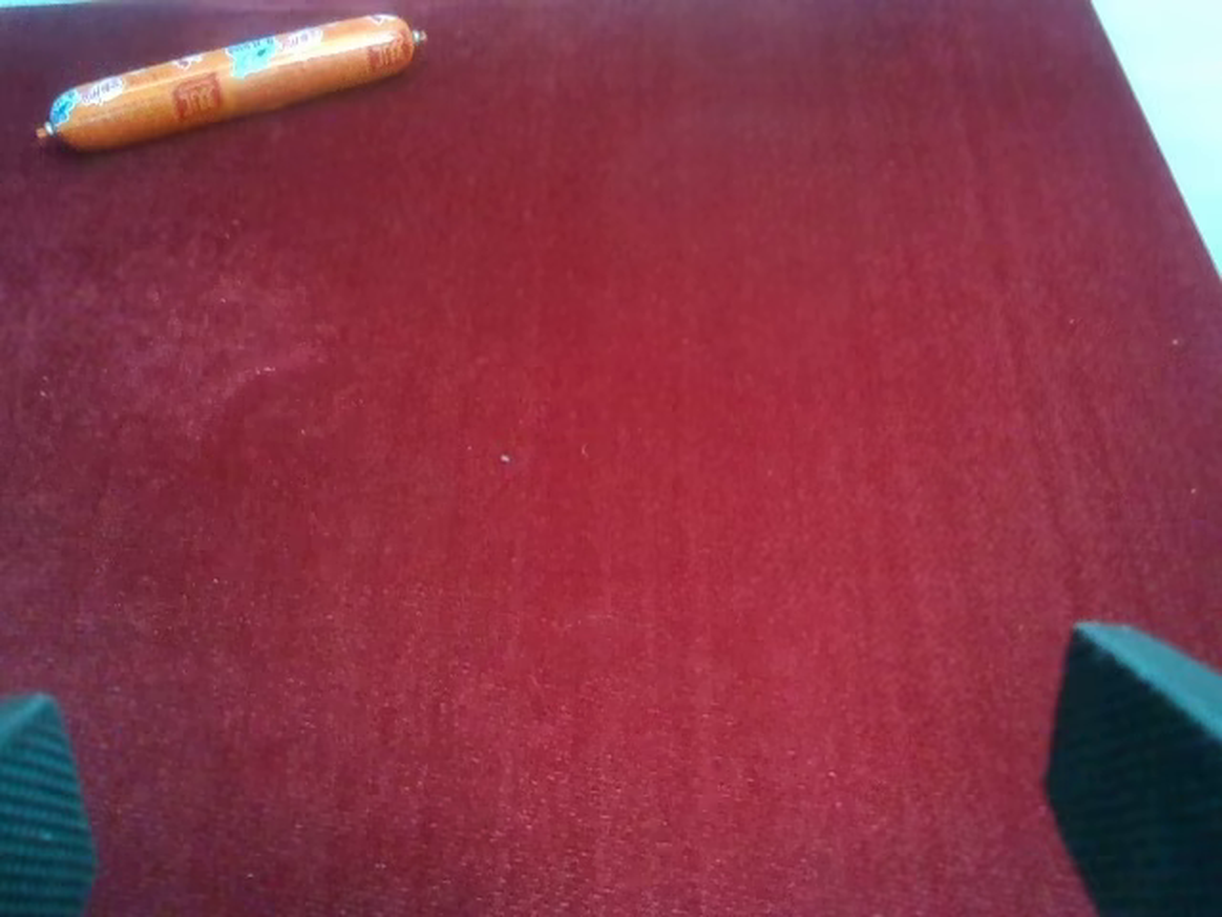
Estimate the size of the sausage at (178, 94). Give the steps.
Actual size ≈ 18.1 cm
Edges: (36, 129), (424, 36)
Size in pixels = √((424 - 36)² + (129 - 36)²) = 399 px
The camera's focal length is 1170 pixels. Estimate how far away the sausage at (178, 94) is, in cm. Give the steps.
Distance = focal length × actual size / size in pixels = 1170 × 18.1 / 399 = 53.1 cm
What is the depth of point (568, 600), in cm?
41.3
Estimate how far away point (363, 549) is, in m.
0.422
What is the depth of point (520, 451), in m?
0.450
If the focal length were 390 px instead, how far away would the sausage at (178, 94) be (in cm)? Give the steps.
Distance = focal length × actual size / size in pixels = 390 × 18.1 / 399 = 17.7 cm
